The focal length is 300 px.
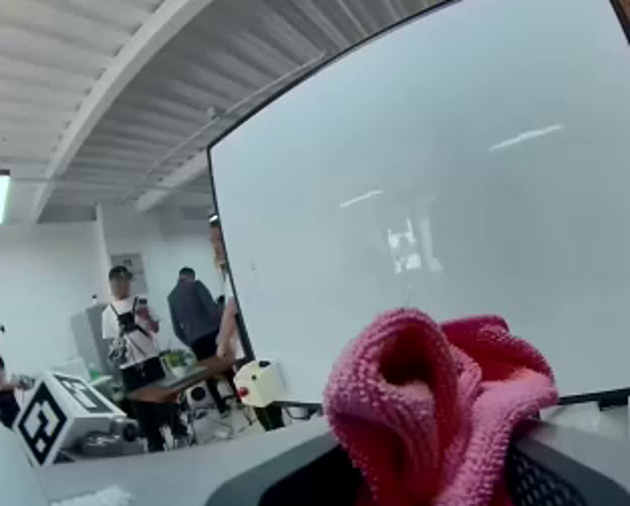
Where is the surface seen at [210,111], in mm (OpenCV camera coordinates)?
(-926, -1158, 2584)

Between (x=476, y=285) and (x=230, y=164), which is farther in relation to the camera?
(x=230, y=164)

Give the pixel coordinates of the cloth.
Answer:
(437,462)

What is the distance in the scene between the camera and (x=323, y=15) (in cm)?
171.9

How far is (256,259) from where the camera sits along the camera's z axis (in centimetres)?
96.2

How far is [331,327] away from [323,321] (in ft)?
0.094

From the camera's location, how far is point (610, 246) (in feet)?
1.203

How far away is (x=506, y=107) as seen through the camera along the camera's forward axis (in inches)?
18.36

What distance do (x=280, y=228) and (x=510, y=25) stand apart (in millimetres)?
733

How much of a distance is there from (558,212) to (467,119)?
0.835 feet

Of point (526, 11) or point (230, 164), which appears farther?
point (230, 164)

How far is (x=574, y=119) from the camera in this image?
1.264 ft

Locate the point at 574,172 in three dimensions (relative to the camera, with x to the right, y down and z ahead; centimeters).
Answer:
(44.2, -15.4, 39.8)

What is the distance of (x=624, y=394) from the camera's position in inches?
13.85

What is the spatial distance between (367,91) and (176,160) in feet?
10.212

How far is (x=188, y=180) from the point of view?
136.58 inches

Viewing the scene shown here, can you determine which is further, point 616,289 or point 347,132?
point 347,132

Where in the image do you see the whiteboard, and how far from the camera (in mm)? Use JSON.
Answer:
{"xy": [459, 222], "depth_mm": 554}

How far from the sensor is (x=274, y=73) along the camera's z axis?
226.9 centimetres
